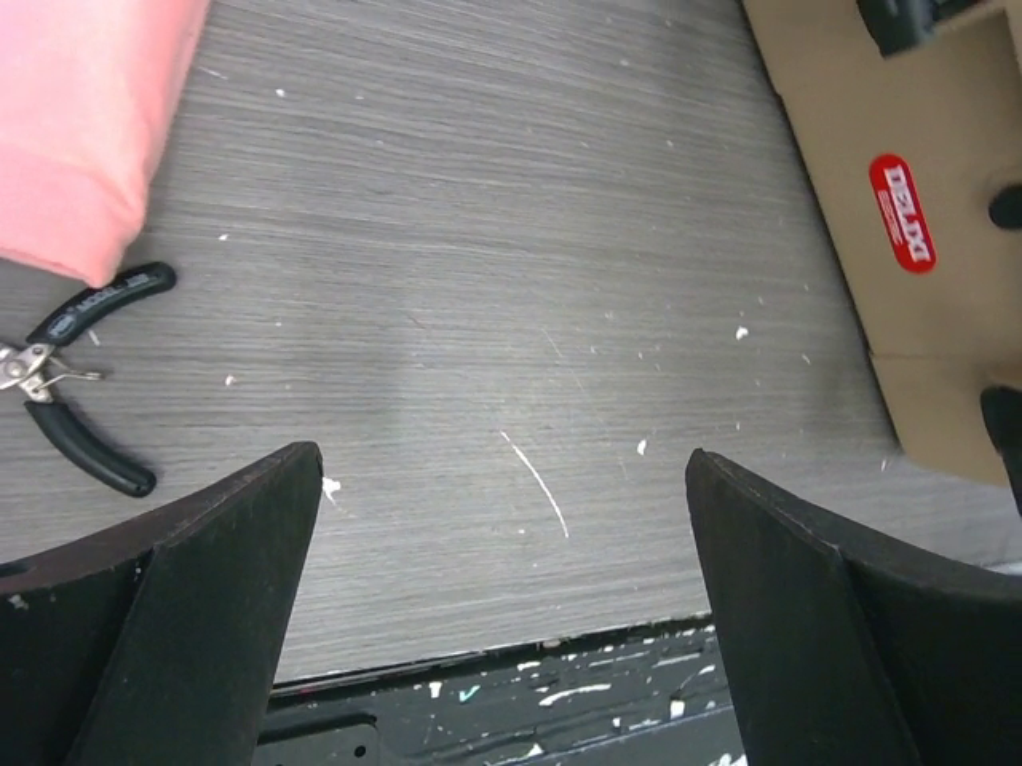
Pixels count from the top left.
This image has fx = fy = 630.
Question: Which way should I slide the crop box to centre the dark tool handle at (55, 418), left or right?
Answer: left

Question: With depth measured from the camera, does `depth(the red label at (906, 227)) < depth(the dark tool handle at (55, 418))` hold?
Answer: no

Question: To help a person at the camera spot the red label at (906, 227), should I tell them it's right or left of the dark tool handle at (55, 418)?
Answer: right

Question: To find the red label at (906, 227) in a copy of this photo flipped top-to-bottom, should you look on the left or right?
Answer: right

